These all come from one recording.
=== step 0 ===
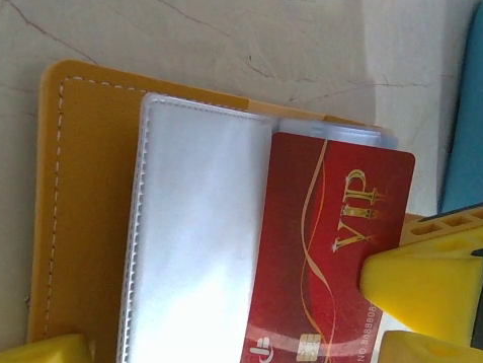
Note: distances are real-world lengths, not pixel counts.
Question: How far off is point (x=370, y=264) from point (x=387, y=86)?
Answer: 95mm

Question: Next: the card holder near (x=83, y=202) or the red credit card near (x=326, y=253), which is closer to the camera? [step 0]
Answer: the card holder

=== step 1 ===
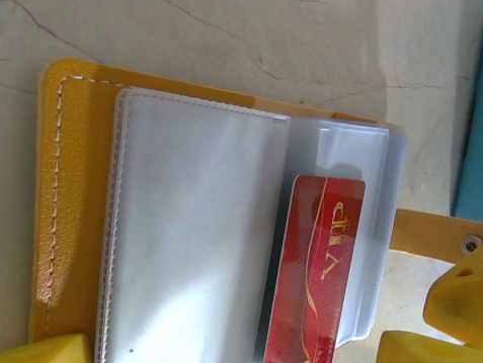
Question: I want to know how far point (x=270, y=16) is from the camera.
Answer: 121mm

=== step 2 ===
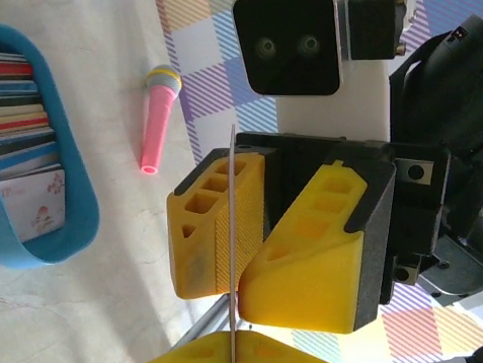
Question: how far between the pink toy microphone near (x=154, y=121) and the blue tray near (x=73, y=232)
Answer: 251mm

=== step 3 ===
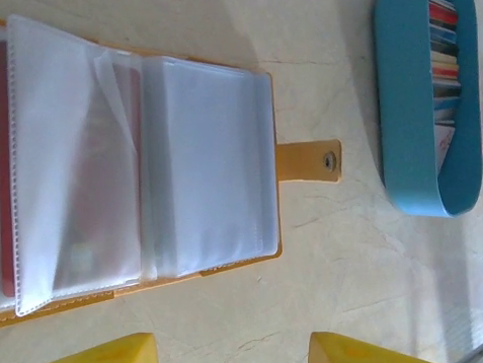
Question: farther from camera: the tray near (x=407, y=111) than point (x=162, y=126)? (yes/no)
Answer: yes

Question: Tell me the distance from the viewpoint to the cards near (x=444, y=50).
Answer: 332mm

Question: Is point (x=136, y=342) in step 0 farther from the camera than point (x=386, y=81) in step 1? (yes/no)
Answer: no

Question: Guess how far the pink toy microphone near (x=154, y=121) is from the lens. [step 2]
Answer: 567mm

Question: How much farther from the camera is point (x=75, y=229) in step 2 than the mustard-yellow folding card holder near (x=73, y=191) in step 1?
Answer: 276mm

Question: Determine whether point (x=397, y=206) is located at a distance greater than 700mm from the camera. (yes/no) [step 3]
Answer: no

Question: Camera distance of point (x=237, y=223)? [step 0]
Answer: 113mm

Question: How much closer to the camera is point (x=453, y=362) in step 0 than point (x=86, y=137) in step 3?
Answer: 79mm

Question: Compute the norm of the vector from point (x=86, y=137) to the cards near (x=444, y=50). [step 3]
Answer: 302mm

